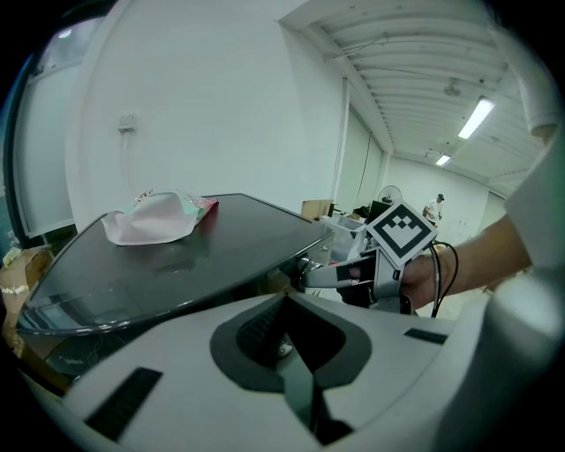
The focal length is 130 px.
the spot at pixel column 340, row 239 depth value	132.9 cm
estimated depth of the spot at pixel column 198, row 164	64.0 cm
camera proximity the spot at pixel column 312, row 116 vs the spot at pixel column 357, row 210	The spot at pixel column 312, row 116
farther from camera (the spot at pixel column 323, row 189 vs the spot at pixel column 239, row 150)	The spot at pixel column 323, row 189
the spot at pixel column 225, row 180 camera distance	78.2 cm
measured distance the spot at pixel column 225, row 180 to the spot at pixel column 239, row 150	21.6 cm
